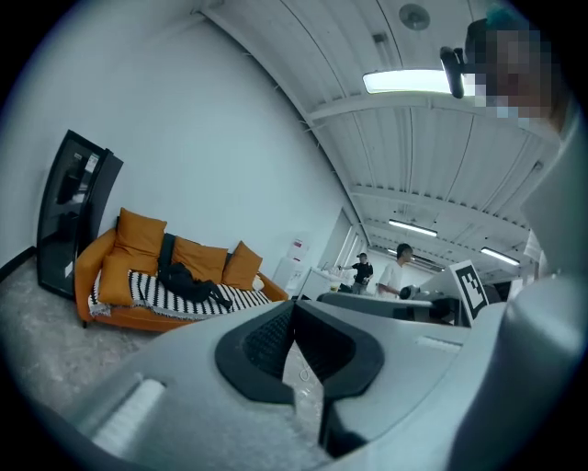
Depth check: which is nearer the camera, the spot at (269, 258) or the spot at (229, 178)?
spot at (229, 178)
From the camera's point of view, which is nearer: the spot at (249, 159) or the spot at (298, 282)?
spot at (249, 159)
how far is it the spot at (267, 148) to the spot at (298, 282)
(in m) Digits only.
2.01
The spot at (293, 166) or the spot at (267, 148), which one's closer?
spot at (267, 148)
How far does the camera sit from the spot at (273, 195) in m? Digits only.
1.82
distance the spot at (249, 159) and the spot at (293, 166)
(in m) Digits only.
0.73
